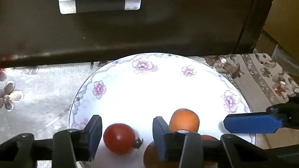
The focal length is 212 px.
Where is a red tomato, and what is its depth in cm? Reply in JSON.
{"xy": [119, 138], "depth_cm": 17.5}
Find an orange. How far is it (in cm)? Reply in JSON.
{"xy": [184, 119], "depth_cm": 18.2}
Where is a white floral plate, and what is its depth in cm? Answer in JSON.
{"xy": [154, 81], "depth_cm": 25.4}
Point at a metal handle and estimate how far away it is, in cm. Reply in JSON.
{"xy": [99, 2], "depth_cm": 22.0}
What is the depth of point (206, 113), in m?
0.22
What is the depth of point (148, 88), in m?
0.25
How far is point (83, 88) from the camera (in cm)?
21.3
